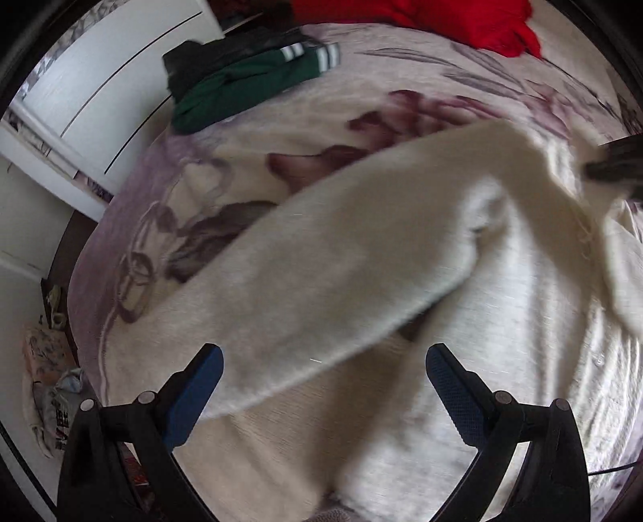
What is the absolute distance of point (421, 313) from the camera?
191 millimetres

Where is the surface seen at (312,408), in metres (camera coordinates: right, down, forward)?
(-0.010, 0.113, 0.183)

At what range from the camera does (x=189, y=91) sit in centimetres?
30.1

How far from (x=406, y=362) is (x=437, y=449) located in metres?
0.079

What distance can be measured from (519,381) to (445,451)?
0.090m

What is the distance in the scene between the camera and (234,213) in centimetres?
26.8

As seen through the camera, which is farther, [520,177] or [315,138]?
[315,138]

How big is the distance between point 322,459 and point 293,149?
0.332 metres

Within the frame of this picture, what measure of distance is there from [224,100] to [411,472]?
53.7 centimetres

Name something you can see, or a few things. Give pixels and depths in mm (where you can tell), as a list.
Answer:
- red cloth [442,20]
- cream fuzzy cardigan [502,321]: 167 mm

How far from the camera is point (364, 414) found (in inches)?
6.91

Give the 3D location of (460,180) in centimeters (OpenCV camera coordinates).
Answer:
(12.7, -8.5, 19.9)

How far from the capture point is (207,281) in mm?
224

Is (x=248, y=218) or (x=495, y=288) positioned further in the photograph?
(x=248, y=218)

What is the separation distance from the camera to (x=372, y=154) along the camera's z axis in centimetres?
25.0

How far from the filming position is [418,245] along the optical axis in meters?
0.187

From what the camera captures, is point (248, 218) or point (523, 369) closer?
point (523, 369)

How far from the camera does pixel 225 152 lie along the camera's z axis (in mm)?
312
